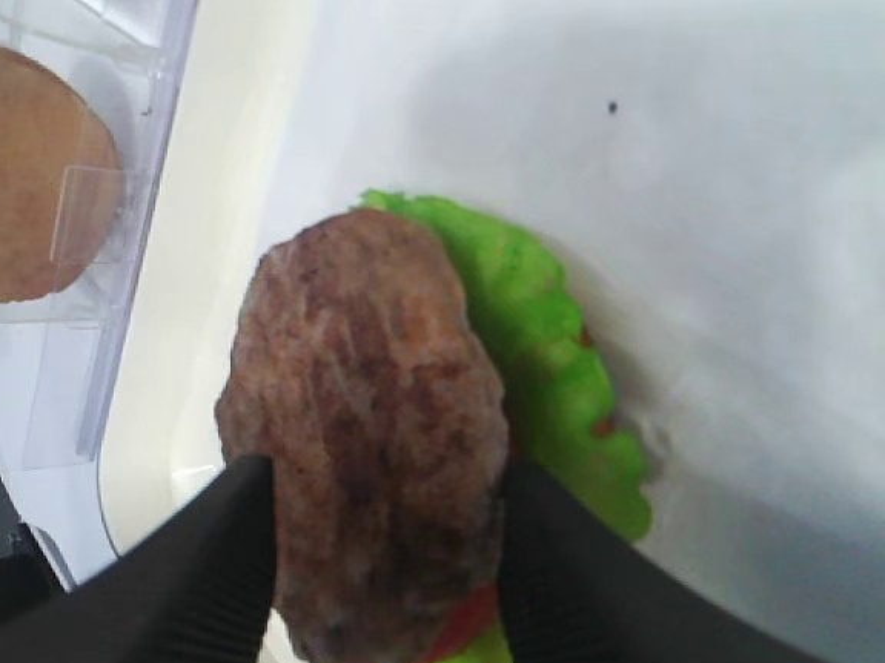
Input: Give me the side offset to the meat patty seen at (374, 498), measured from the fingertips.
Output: That's 3 mm to the left.
